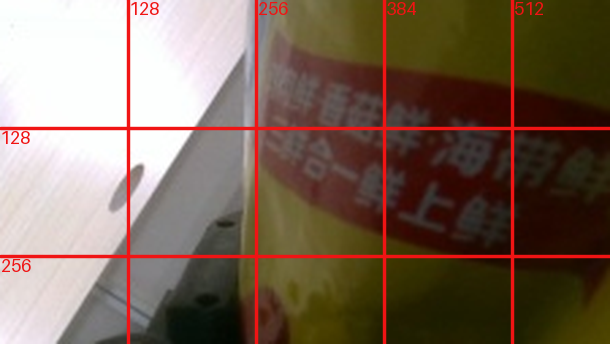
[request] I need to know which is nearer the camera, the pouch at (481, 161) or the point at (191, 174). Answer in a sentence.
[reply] It looks like the pouch at (481, 161) is nearer.
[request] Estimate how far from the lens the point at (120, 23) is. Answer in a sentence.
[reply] I'd estimate 34.4 centimetres.
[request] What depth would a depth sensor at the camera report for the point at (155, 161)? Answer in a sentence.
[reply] It's about 53.4 centimetres away.
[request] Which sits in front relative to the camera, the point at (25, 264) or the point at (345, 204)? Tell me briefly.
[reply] The point at (345, 204), by the look of it.
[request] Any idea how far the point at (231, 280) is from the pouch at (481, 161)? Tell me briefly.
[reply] Roughly 4.7 centimetres.
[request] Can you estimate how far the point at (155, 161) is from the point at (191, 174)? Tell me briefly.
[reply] roughly 64.9 centimetres
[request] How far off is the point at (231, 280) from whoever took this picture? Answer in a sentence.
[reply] The depth is 8.5 centimetres.
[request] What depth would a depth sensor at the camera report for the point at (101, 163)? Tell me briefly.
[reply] Looks like 42.7 centimetres.
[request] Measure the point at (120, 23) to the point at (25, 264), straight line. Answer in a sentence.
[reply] I'd say 17.7 centimetres.
